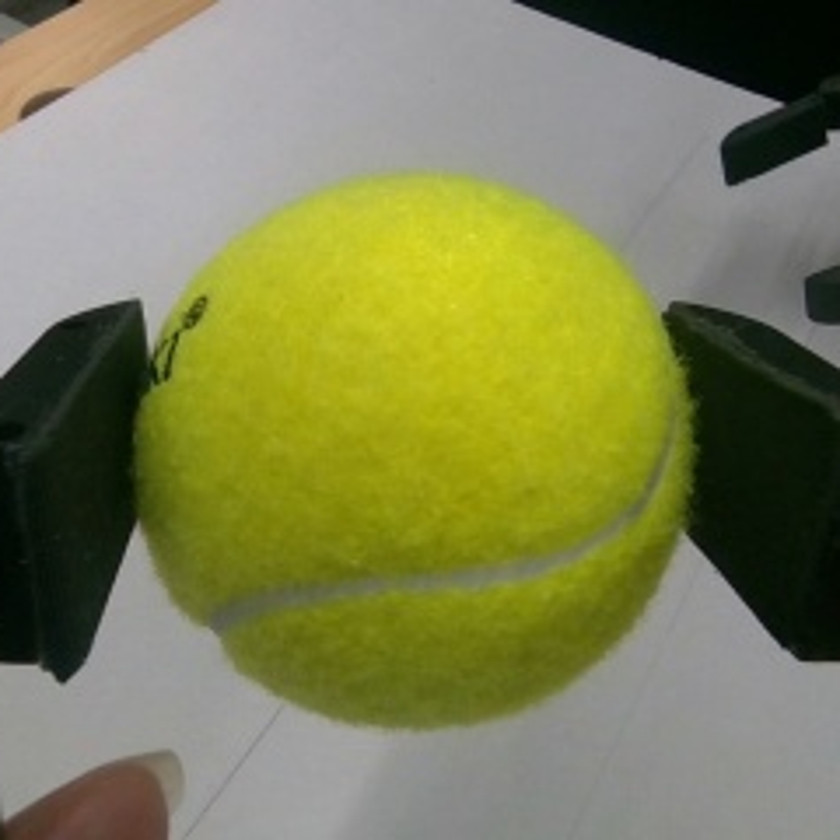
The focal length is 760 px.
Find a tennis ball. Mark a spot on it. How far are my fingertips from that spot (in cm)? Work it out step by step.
Where the fingertips would meet: pixel (387, 387), depth: about 10.8 cm
Tennis ball: pixel (418, 453), depth: about 7.9 cm
Ahead = object depth - fingertip depth = 7.9 - 10.8 = -2.9 cm
Right of the fingertips: about 0.2 cm
Down from the fingertips: about 0.8 cm
Total distance = sqrt(ahead^2 + right^2 + down^2) = sqrt((-2.9)^2 + 0.2^2 + 0.8^2) = 3.0 cm
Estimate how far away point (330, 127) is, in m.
0.415
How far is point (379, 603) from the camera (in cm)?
8.2
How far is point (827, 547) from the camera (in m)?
0.080
